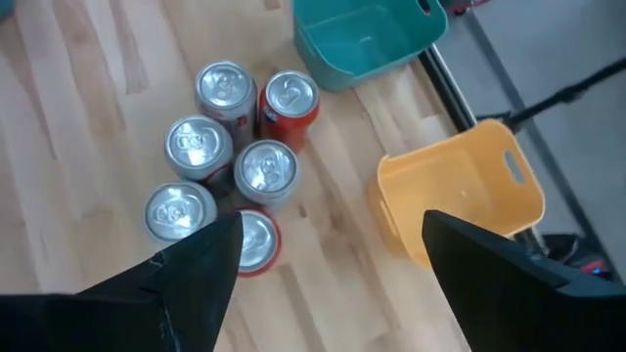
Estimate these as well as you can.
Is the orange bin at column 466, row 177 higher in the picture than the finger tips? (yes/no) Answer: Yes
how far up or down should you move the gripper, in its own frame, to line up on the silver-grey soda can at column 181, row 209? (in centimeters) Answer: Down by 7.2 cm
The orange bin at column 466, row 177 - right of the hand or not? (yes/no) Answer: Yes
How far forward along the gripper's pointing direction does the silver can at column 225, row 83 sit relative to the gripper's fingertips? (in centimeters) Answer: About 23.3 cm
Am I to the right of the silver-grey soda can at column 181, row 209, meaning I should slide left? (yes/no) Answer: Yes
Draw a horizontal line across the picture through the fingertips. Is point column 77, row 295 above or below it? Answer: Below
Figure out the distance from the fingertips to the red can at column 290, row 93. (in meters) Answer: About 0.243 m
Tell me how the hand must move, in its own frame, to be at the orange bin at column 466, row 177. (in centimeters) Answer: Right by 22.0 cm, then down by 11.4 cm, then forward by 34.5 cm
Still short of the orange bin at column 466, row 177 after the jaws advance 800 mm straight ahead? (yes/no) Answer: No
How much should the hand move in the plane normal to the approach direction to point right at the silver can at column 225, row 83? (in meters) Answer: Left by 0.096 m, then up by 0.029 m
